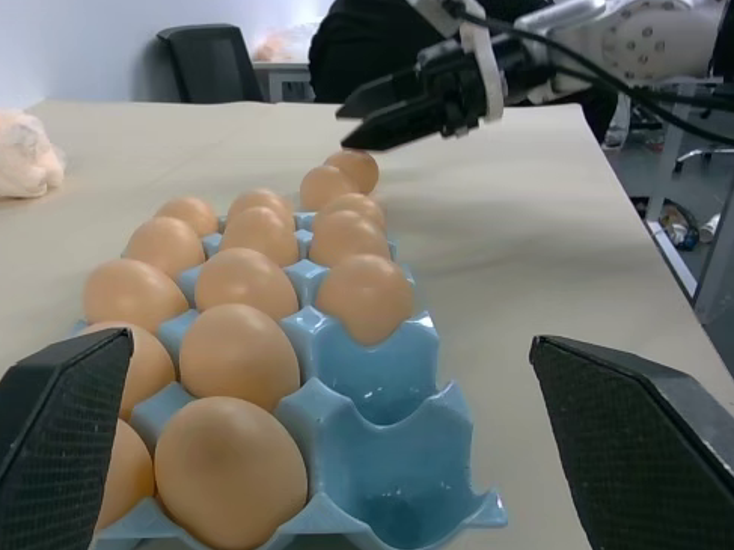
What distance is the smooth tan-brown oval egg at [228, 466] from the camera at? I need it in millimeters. 129 mm
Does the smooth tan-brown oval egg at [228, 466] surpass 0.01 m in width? yep
